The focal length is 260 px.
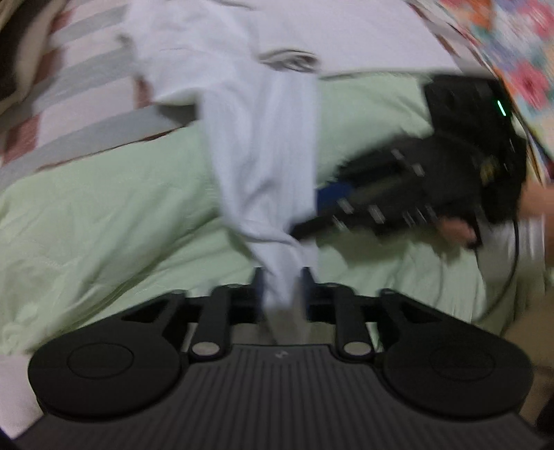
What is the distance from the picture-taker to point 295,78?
245 mm

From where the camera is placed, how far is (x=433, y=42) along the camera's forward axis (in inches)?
15.40

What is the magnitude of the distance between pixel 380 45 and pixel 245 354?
17.10 inches

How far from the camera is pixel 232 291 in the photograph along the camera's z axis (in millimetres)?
98

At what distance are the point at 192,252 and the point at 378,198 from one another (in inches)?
5.56

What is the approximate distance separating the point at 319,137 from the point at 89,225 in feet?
0.705

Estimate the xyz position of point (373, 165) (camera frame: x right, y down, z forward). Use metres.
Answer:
(0.078, -0.043, 0.202)

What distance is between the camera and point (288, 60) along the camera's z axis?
24.8 cm

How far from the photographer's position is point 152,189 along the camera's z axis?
0.184 meters

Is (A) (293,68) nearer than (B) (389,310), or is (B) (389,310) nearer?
(B) (389,310)

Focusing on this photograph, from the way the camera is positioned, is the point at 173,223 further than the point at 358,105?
No

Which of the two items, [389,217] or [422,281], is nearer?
[389,217]

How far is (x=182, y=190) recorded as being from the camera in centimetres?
18.9

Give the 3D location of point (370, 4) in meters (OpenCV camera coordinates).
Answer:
(0.185, -0.425, 0.362)

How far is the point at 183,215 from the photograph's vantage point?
188 millimetres

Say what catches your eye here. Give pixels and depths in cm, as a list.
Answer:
- striped blanket [80, 104]: 19.9 cm
- pale green bedsheet [104, 215]: 17.2 cm
- white garment [263, 145]: 21.5 cm

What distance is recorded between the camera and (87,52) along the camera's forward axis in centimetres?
21.2

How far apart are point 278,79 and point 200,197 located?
148mm
